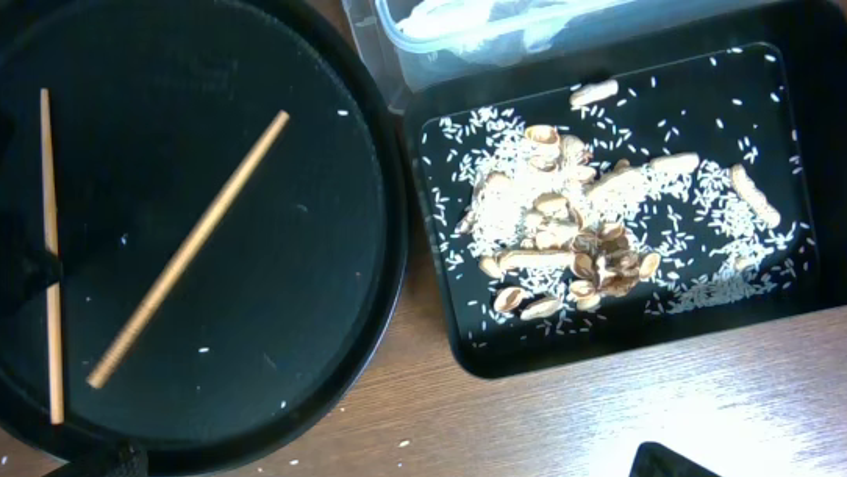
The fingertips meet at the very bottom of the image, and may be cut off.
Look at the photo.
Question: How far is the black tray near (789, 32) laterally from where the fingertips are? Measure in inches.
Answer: right 10.3 in

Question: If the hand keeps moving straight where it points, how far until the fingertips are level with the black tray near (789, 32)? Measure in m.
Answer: 0.296 m

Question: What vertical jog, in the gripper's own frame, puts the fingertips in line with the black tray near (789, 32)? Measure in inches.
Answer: up 3.2 in

